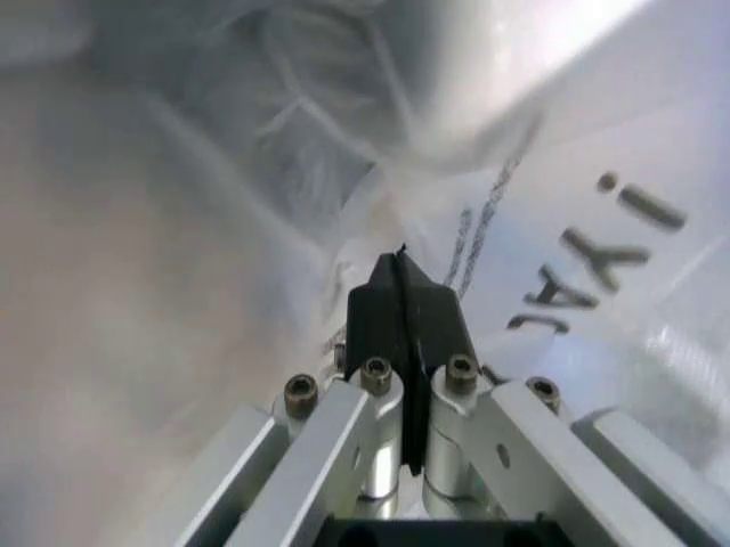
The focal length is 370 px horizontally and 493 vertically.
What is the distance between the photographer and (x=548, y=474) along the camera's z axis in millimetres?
63

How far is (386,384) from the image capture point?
0.091m

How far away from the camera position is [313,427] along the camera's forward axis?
0.238 ft

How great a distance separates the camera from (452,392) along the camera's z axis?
89 mm

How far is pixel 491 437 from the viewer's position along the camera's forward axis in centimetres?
7.8

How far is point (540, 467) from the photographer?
64mm
